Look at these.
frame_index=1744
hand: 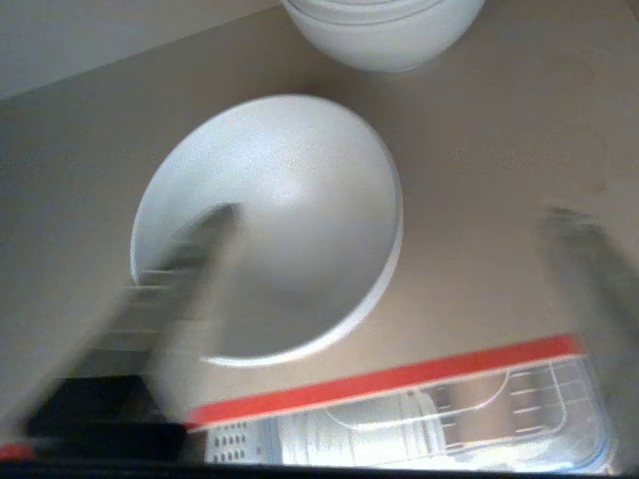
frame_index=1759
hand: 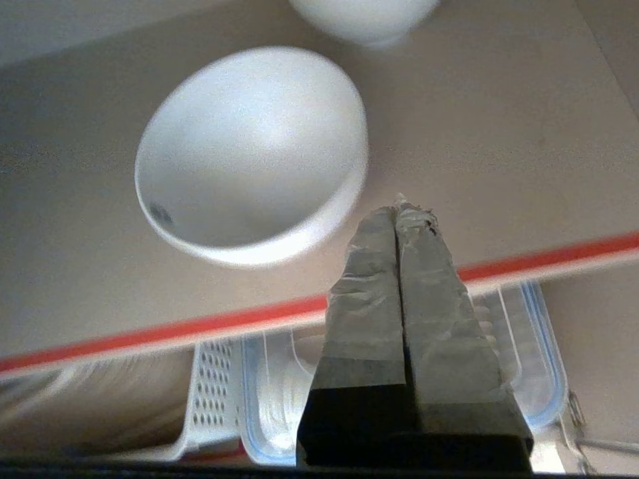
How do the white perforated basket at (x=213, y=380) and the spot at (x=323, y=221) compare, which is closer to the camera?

the spot at (x=323, y=221)

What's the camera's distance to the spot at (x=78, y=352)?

27.3cm

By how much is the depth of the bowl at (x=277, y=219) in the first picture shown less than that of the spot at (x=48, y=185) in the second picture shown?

10.1cm

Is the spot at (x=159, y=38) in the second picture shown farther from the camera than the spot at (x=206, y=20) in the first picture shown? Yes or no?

yes

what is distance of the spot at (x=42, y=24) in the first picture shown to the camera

31.0cm

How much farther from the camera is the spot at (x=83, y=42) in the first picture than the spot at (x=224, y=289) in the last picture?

6.2cm

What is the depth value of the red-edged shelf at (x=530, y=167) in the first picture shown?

22.2cm

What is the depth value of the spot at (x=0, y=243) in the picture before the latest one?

31.9cm

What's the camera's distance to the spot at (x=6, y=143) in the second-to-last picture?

35.3cm

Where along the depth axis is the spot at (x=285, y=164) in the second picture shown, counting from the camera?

26.8cm

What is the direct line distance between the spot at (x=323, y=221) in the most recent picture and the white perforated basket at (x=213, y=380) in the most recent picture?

37.5cm

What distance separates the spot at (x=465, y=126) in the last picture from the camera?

26.4cm

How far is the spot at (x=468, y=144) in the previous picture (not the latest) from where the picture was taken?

23.9cm

